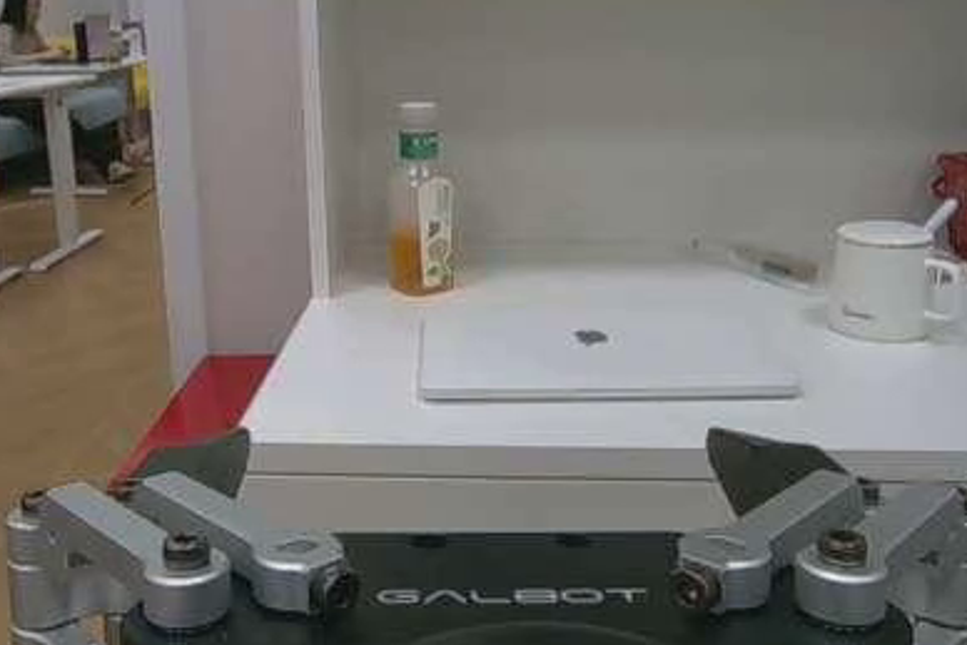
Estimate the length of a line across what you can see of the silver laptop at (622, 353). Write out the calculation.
Physical size ~ 30.6 cm
Edge pixels: (419, 353), (771, 353)
Apparent size = 771 - 419 = 352 px
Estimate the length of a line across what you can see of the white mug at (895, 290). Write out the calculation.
Physical size ~ 10.8 cm
Edge pixels: (895, 222), (895, 339)
Apparent size = 339 - 222 = 117 px
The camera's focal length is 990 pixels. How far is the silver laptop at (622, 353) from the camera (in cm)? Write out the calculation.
Depth = focal length * physical size / apparent size = 990 * 30.6 / 352 = 86.1 cm
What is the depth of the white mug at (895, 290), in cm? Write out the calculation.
Depth = focal length * physical size / apparent size = 990 * 10.8 / 117 = 91.4 cm
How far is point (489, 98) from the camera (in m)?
1.228
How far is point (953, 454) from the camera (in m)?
0.691
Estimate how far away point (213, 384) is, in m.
1.229
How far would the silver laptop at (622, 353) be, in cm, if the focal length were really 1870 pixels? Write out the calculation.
Depth = focal length * physical size / apparent size = 1870 * 30.6 / 352 = 162.6 cm
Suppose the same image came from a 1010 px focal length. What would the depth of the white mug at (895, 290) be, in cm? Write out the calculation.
Depth = focal length * physical size / apparent size = 1010 * 10.8 / 117 = 93.2 cm
